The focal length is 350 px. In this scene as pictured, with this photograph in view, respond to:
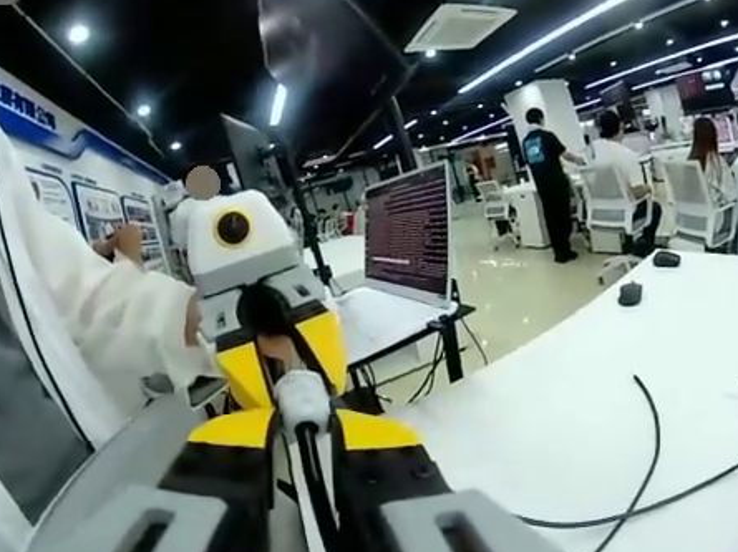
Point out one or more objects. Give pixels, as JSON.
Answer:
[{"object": "cable", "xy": [312, 496]}]

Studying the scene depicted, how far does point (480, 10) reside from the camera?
2.343m

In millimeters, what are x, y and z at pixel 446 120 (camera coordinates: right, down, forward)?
(1429, -2647, 5537)

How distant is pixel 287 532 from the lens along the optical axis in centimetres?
33.2

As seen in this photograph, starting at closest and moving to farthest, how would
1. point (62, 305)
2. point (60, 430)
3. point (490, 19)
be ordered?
point (60, 430) < point (62, 305) < point (490, 19)

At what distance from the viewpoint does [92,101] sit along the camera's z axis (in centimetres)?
192.1

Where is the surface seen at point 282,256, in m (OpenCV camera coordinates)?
(-0.060, -0.014, 0.239)

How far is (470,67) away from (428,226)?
4.973 metres

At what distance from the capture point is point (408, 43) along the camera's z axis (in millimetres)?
2878

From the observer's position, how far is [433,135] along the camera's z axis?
5.608 metres

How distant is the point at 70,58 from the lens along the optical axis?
1355 millimetres

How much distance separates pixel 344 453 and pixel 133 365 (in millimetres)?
331

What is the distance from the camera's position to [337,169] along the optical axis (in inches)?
185.74

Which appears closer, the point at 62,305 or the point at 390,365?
the point at 62,305

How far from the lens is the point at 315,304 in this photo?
0.625 feet

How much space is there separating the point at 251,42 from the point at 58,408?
306.2 centimetres

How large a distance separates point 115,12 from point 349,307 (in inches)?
91.72

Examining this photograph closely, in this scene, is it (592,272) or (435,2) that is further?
(592,272)
